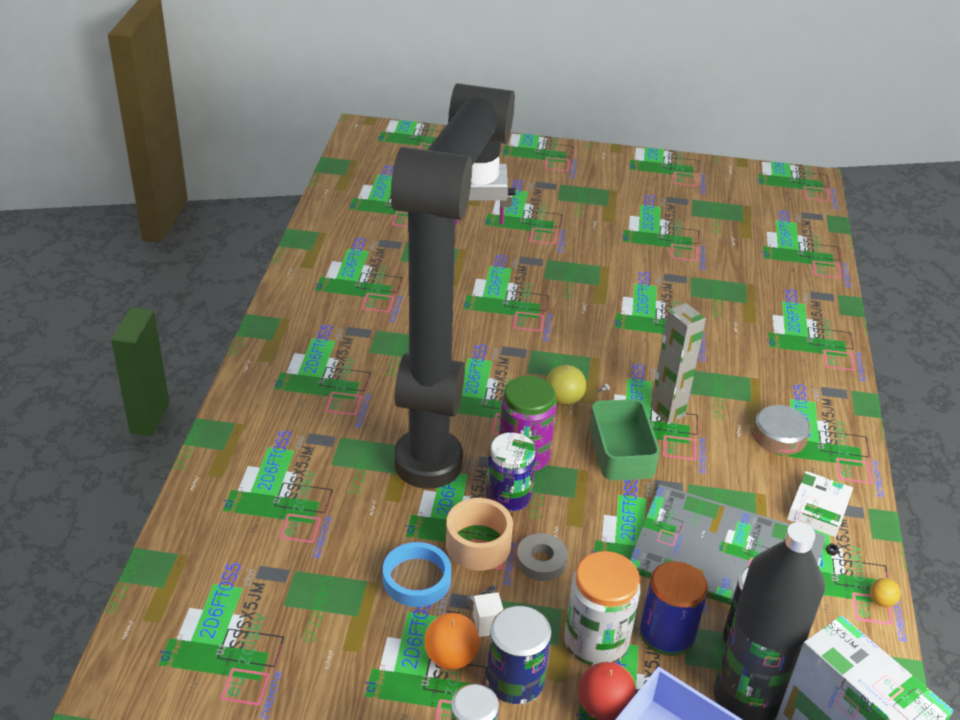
Quick check: how far is the jar at pixel (511,471) from pixel (728,154)?
A straight line from the jar at pixel (511,471) to pixel (728,154) would be 2.62 meters long.

What's the camera's distance to the box at pixel (677,362)?
The distance from the camera to the box at pixel (677,362) is 1.83 meters.

Measured from the camera, is the jar at pixel (511,471) farther than the bottle at pixel (770,626)?
yes

Of pixel (648,541) and pixel (27,509), which sits deeper in the scene?
Between pixel (27,509) and pixel (648,541), the one that lies farther from the camera is pixel (27,509).

How much is the distance from the box at pixel (677,362) to the bottle at pixel (770,626)?
The real-world distance between the box at pixel (677,362) and the bottle at pixel (770,626) is approximately 0.55 meters.

For my depth test, please say which of pixel (87,591) and pixel (609,584) is the farther object.
Seen from the camera, of pixel (87,591) and pixel (609,584) the further one is pixel (87,591).

What depth would a depth sensor at the camera report for pixel (728,154)?
The distance between the lens and pixel (728,154) is 4.04 meters.

